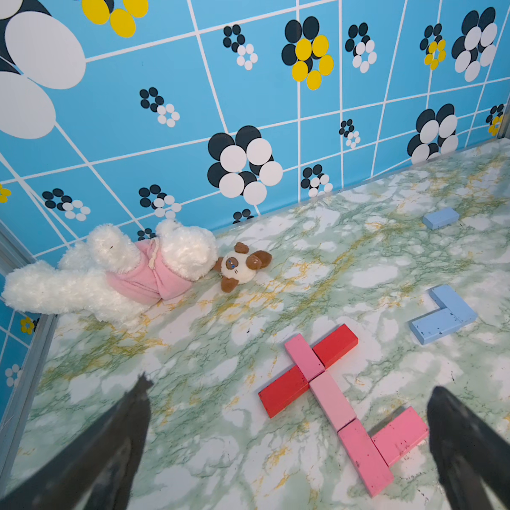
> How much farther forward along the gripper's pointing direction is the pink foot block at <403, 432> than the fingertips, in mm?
132 mm from the fingertips.
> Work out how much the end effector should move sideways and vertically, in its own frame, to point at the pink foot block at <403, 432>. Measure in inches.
Shift 5.3 in right and 9.3 in down.
